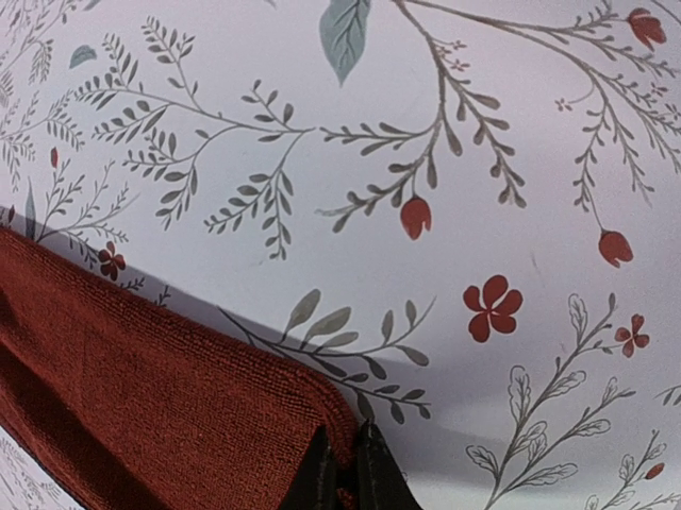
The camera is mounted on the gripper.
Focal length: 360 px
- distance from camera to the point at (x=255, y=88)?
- approx. 0.099 m
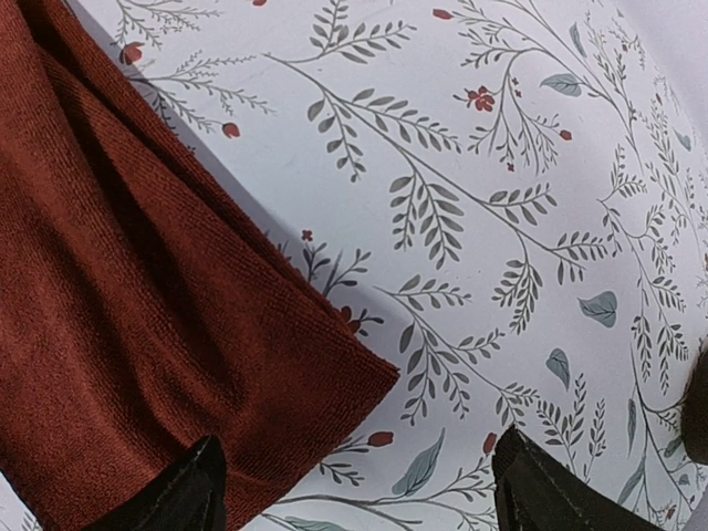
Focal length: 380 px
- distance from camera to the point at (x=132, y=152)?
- approx. 0.102 m
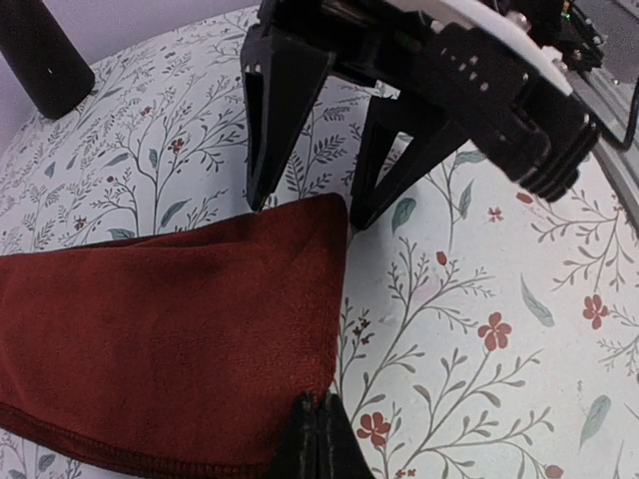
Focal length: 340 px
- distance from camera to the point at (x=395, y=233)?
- approx. 0.184 m
